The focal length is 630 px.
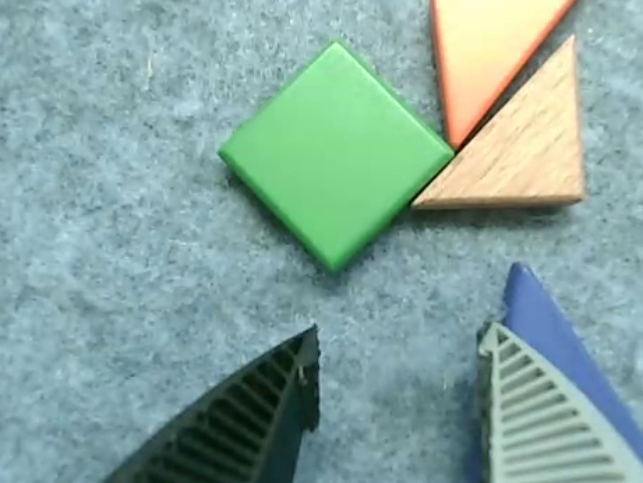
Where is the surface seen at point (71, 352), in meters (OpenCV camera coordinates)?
(-0.053, 0.024, 0.137)

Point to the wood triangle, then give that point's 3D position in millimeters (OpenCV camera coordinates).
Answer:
(523, 151), at (41, -18, 126)

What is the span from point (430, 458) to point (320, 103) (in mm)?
77

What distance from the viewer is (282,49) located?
0.463 feet

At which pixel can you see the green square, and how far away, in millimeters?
[335, 154], 128 millimeters

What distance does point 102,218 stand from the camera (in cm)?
14.0

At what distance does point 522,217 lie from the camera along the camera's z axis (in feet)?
0.438

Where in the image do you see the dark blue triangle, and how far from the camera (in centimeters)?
[532,300], 12.3 centimeters

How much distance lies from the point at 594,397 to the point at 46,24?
14.2 centimetres

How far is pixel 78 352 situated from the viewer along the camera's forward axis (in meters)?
0.137

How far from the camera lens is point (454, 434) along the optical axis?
0.130 metres

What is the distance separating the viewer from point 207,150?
14.0cm

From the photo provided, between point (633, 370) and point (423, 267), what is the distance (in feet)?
0.158

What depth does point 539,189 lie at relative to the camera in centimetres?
12.5

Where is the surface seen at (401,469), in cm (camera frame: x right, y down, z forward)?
(1.6, 4.7, 12.9)

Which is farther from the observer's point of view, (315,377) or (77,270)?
(77,270)

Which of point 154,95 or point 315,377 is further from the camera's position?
point 154,95

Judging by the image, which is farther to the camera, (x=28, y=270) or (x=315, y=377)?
(x=28, y=270)

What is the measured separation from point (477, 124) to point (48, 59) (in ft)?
0.315

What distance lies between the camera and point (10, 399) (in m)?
0.137
